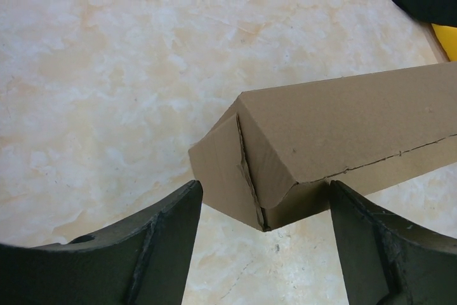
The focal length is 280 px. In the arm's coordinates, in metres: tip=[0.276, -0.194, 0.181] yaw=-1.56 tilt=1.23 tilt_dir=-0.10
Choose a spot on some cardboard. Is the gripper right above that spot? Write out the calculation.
Cardboard: pixel (365, 130)
Going straight down, the gripper lands at: (264, 188)
Gap right in the image ≈ 0.043 m
Gap up in the image ≈ 0.025 m
Image right, in the arm's axes = (cos(yaw), sin(yaw)) = (cos(-1.56), sin(-1.56)) = (0.011, -1.000)
Image up, in the arm's axes = (-sin(yaw), cos(yaw)) = (1.000, 0.011)
Move = gap right × image right + gap up × image up = 0.043 × (0.011, -1.000) + 0.025 × (1.000, 0.011) = (0.025, -0.043) m
Target = tip + move = (0.276, -0.194) + (0.025, -0.043) = (0.301, -0.237) m
Length of the move = √(0.025² + (-0.043)²) = 0.050 m
Lined up (within 0.02 m)? 0.050 ≥ 0.02, so no
